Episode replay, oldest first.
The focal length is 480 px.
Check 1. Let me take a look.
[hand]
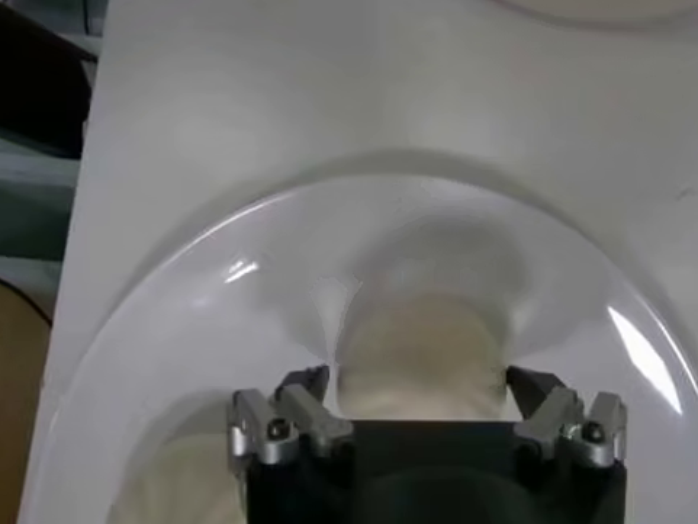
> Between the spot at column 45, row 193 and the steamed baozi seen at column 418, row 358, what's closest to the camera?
The steamed baozi seen at column 418, row 358
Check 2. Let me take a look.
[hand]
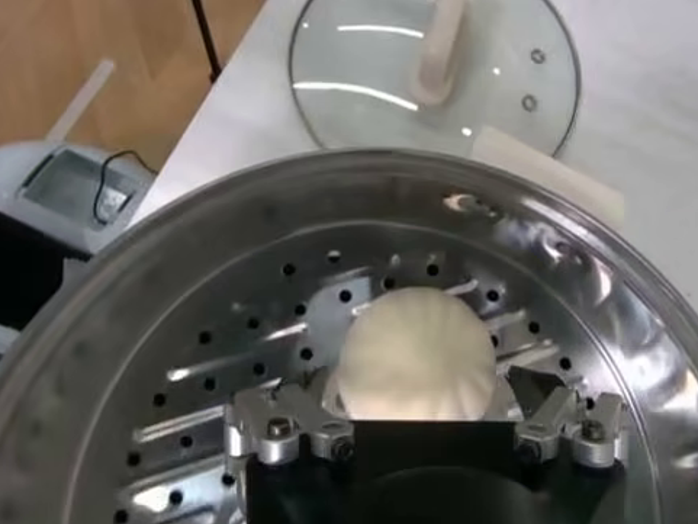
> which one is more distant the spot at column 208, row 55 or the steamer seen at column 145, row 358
The spot at column 208, row 55
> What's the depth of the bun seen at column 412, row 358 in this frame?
22.4 cm
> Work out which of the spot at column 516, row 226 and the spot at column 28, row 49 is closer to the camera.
The spot at column 516, row 226
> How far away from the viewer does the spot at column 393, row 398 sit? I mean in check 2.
21.9 cm
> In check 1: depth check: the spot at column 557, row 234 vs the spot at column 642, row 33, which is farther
The spot at column 642, row 33
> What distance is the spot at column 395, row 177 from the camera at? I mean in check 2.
21.0 cm
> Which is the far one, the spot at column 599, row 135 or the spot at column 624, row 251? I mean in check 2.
The spot at column 599, row 135
